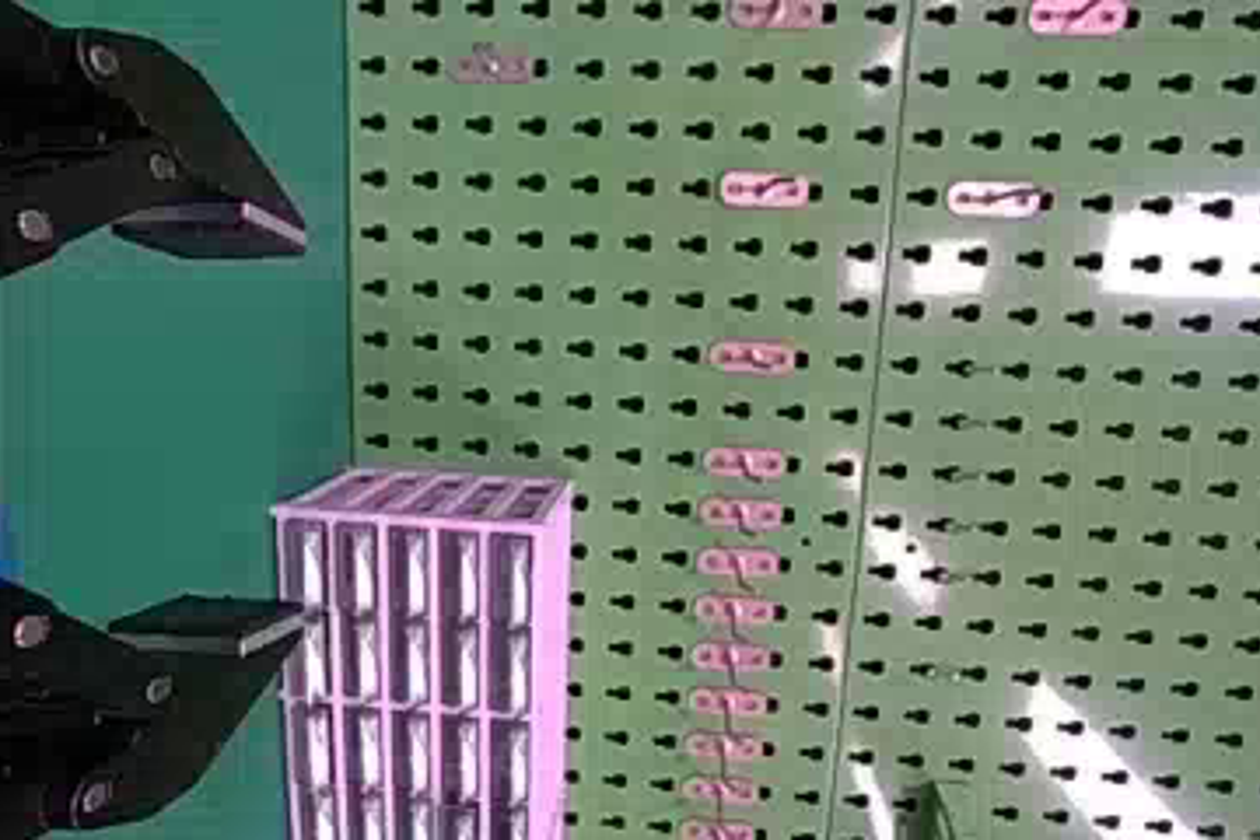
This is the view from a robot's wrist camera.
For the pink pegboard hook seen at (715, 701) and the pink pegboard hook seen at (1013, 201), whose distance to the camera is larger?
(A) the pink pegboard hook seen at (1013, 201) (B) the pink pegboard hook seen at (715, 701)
(B) the pink pegboard hook seen at (715, 701)
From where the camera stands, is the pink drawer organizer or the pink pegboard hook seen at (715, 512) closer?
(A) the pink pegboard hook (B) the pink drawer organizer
(B) the pink drawer organizer
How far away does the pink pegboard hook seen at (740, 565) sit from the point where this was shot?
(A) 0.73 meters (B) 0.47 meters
(A) 0.73 meters
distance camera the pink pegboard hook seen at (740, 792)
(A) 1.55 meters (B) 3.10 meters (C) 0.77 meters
(C) 0.77 meters
